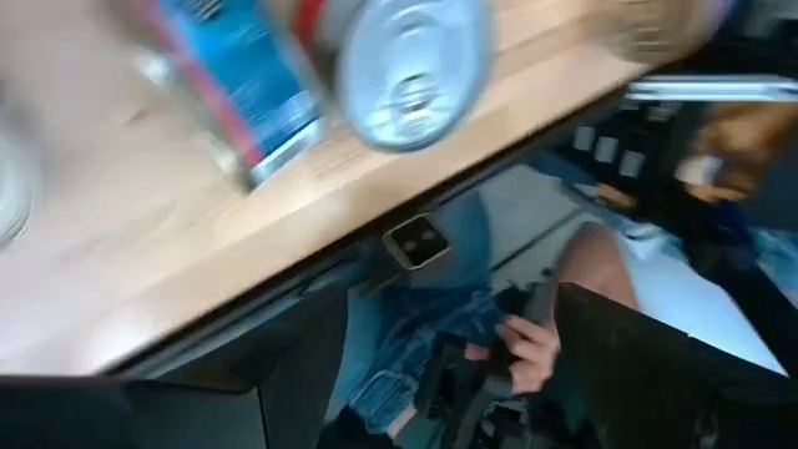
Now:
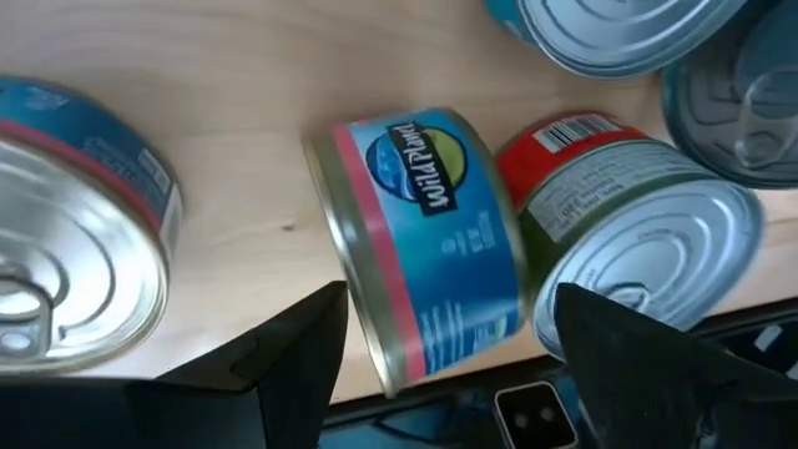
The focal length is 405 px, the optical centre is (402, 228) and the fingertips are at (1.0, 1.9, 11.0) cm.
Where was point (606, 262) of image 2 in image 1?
[383, 63]
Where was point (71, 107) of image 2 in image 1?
out of view
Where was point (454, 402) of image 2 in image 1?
[360, 253]
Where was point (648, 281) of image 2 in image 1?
[424, 72]
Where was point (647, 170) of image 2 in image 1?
out of view
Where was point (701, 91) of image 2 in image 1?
out of view
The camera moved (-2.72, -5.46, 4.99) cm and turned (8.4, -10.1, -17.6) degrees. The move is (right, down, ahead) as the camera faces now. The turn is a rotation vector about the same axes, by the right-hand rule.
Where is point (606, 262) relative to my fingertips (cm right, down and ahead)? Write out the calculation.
Same point in image 1: (383, 63)
Lens distortion: small
Without the rotation = (383, 63) rotated by (-8.4, 10.1, 17.6) degrees = (494, 138)
Disparity in y = 138 - 262 = -124 px
Pixels from centre = 138 - 228 = -90 px
Depth = (focal length × move down - pixels from centre × move ahead) / disparity = (405 × (-5.46) - (-90) × 4.99) / (-124) = (-2211.3 - (-449.1)) / (-124) = -1762.2 / (-124) = 14.2 cm
Right of the camera = (x - centre x) × depth / focal length = (606 - 402) × 14.2 / 405 = 7.2 cm
Down from the camera = (y - centre y) × depth / focal length = (262 - 228) × 14.2 / 405 = 1.2 cm
From the fingertips = (right, down, depth) - fingertips = (7.2, 1.2, 14.2) - (1.0, 1.9, 11.0) = (6.2, -0.7, 3.2) cm
Would closing now pinch that exact spot? no
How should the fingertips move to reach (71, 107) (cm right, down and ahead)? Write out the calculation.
Same point in image 1: out of view, so can't triangulate
Depth ≈ 11.2 cm
Right of the camera ≈ -9.3 cm
Down from the camera ≈ -3.4 cm
From the fingertips = (right, down, depth) - fingertips = (-9.3, -3.4, 11.2) - (1.0, 1.9, 11.0) = (-10.3, -5.3, 0.2) cm
Would closing now pinch that exact spot? no
